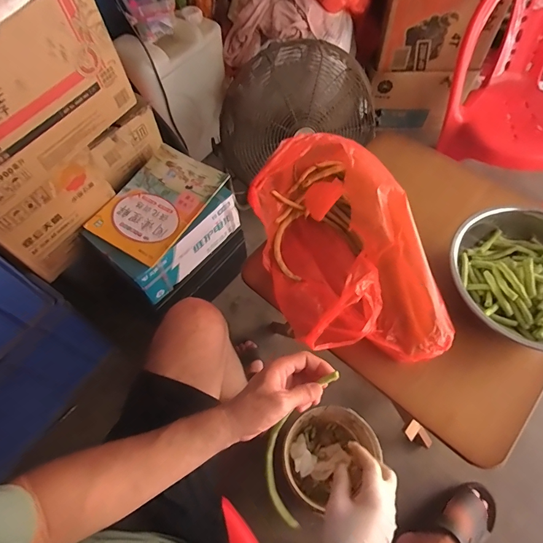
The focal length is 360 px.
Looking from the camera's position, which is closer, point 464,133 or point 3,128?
point 3,128

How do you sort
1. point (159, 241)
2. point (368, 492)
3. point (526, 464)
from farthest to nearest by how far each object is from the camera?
point (526, 464) → point (159, 241) → point (368, 492)

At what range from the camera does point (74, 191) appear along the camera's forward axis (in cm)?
79.0

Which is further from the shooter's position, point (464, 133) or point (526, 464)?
point (464, 133)

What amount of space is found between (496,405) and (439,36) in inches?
47.02

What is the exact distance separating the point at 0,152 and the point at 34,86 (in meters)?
0.125

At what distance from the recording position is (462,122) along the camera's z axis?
1040 millimetres

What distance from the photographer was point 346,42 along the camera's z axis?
119.2 centimetres

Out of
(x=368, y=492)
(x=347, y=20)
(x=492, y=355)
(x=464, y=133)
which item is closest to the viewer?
(x=368, y=492)

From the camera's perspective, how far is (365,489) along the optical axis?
0.435 metres

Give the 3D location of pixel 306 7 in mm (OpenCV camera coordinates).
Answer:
(107, -802, 1097)

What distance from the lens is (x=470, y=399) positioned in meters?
0.527

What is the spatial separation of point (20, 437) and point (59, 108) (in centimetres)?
70.3

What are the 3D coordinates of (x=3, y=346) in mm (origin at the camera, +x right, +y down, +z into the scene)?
(-529, 149, 715)

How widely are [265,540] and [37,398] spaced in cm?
60.2

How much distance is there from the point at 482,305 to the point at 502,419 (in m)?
0.164

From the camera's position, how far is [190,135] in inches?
48.48

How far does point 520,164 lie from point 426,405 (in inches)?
33.57

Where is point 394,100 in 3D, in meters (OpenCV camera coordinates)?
(0.469, -0.652, 1.379)

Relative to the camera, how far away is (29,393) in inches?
30.84

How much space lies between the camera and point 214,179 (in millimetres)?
900

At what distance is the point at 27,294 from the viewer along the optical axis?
0.723m

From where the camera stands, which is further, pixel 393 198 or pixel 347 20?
pixel 347 20
